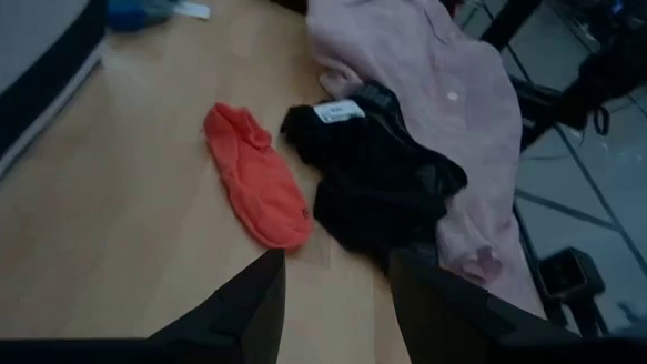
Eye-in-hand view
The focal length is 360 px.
How far forward is the black garment located at x=376, y=177, measured from the fingertips along where the gripper points? Tell me briefly. -> Around 23.9 cm forward.
Tell me whether the jaws would still fall short of the red sock located at x=254, y=177 once pushed 10 cm along their axis. -> yes
What direction, left or right, puts the gripper in line with the red sock located at x=254, y=177? Tell me briefly. -> Hmm, left.
Left of the end effector or right of it, where's the black garment located at x=376, y=177? Tell me briefly. -> Right, that's it.
